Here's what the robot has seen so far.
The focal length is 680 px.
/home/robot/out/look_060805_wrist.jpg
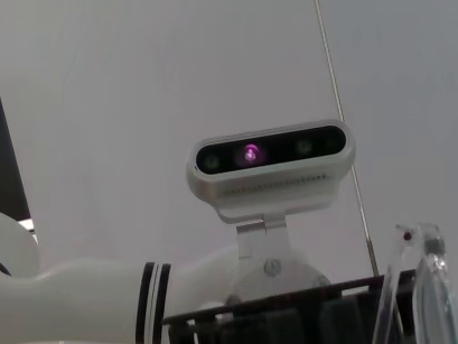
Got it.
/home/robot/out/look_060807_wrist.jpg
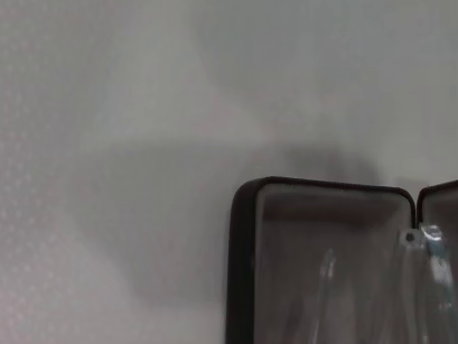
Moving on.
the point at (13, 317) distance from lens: 0.189m
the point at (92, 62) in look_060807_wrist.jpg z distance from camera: 0.203m
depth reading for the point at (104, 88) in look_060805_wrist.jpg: 0.796m
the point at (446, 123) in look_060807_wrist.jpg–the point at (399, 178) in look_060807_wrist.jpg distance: 0.031m
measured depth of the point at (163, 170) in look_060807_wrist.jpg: 0.207m
